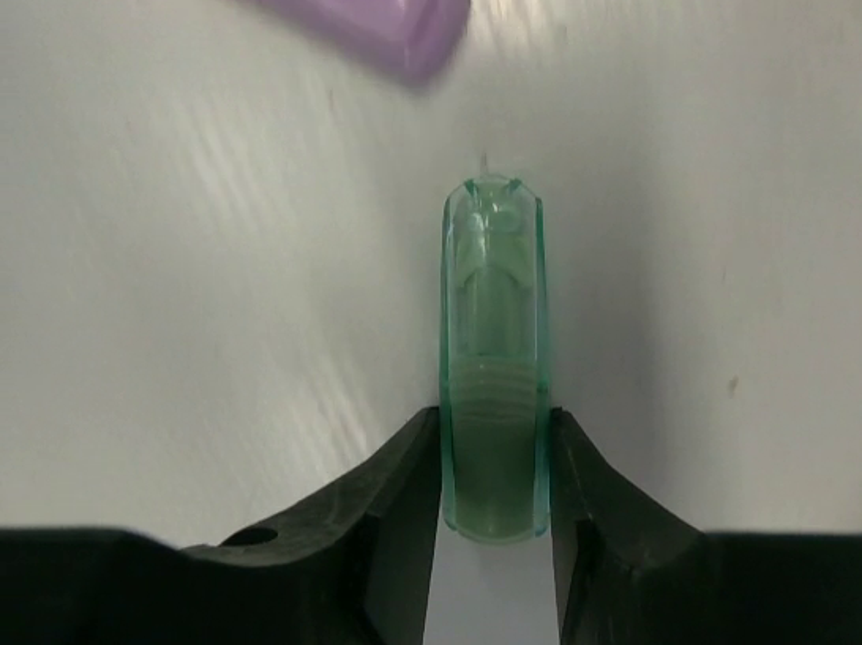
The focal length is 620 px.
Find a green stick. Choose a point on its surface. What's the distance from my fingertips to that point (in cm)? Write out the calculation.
Where the fingertips would meet: pixel (494, 423), depth ≈ 14.9 cm
Green stick: pixel (494, 366), depth ≈ 13.3 cm
Ahead = object depth − fingertip depth = 13.3 − 14.9 = -1.6 cm
Right of the fingertips ≈ 0.1 cm
Down from the fingertips ≈ -1.4 cm
Straight-line distance = √(ahead² + right² + down²) = √((-1.6)² + 0.1² + (-1.4)²) = 2.1 cm
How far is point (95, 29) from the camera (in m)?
0.12
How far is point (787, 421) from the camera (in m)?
0.15
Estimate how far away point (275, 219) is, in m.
0.13
